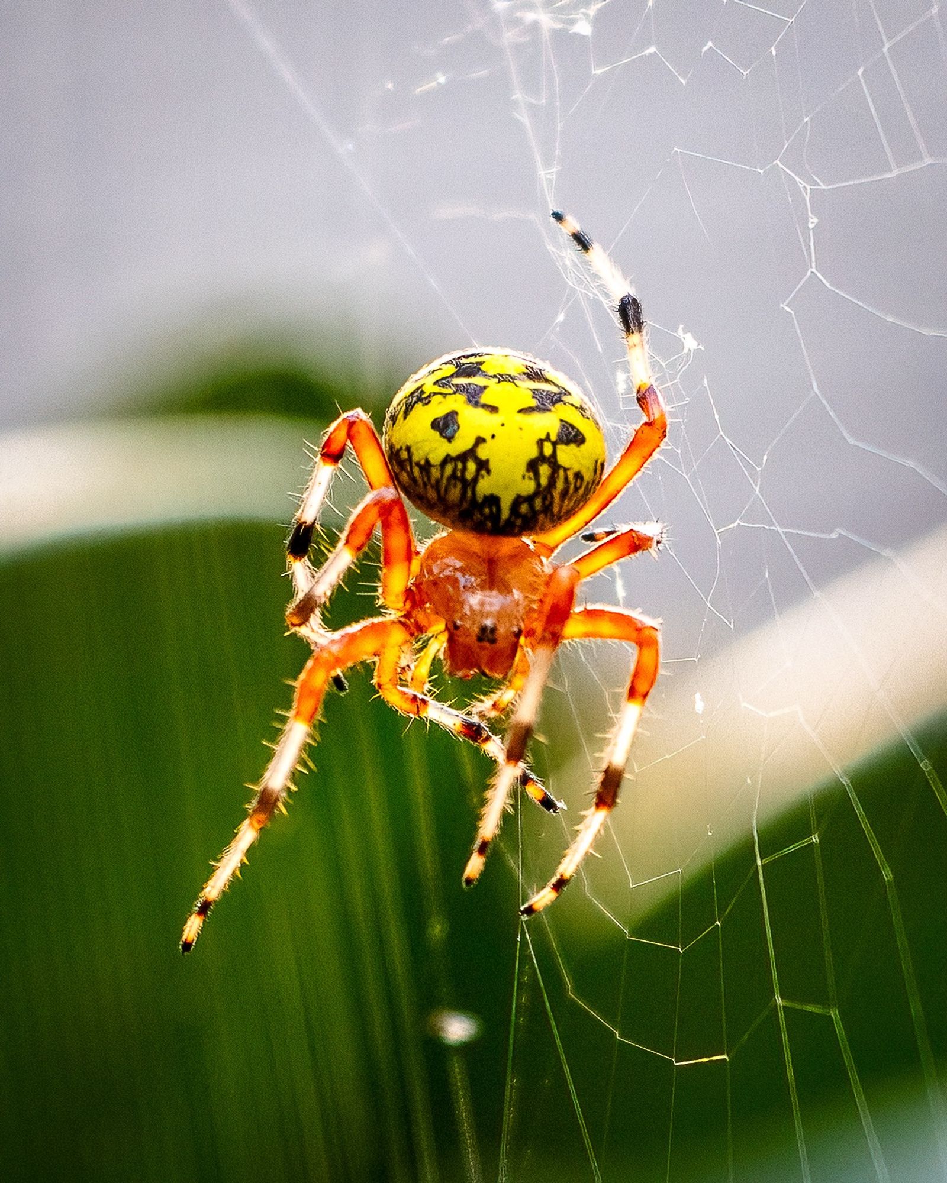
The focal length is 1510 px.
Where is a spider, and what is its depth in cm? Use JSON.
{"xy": [471, 571], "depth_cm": 6.9}
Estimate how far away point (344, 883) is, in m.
0.093
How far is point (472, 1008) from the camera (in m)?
0.087
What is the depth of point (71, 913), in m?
0.092
